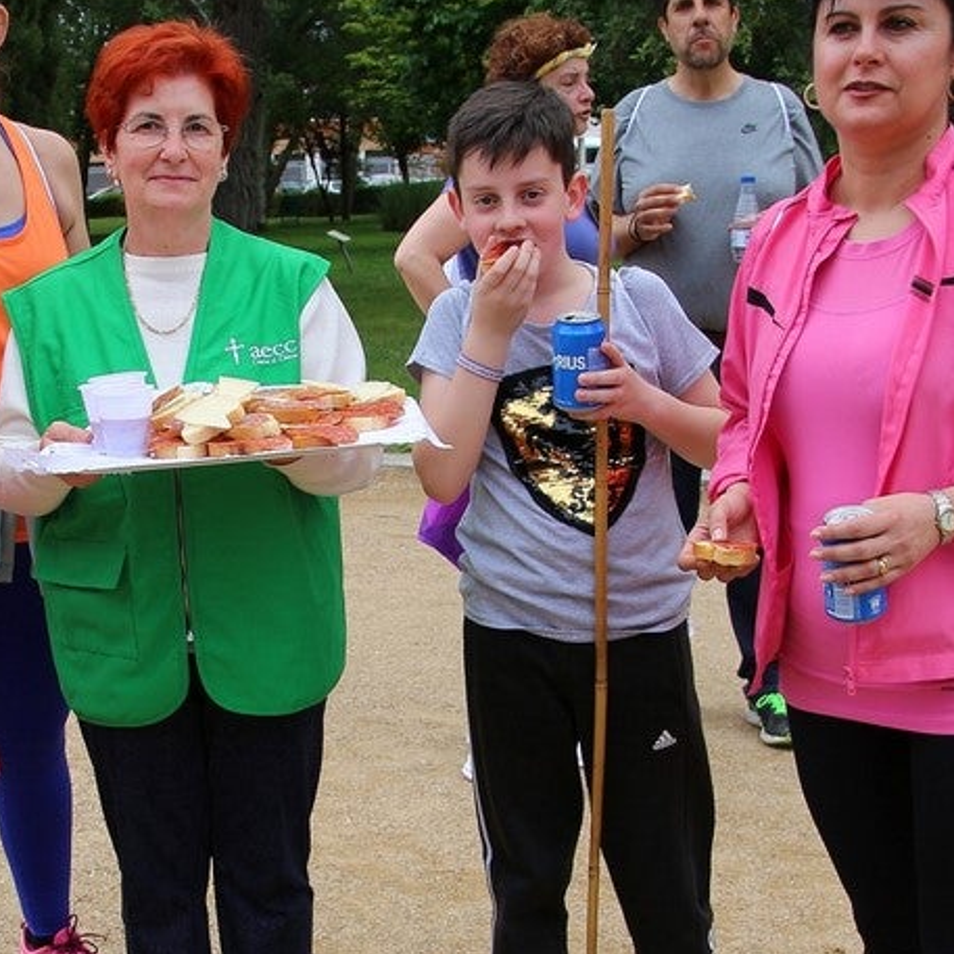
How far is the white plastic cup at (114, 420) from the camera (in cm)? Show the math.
Edges: (122, 372), (121, 458)
Physical span ≈ 13.2 cm
Span in pixels = √((122 − 121)² + (458 − 372)²) = 86 px
Focal length ≈ 1800 px
Depth = focal length × physical span / span in pixels = 1800 × 13.2 / 86 = 276.3 cm
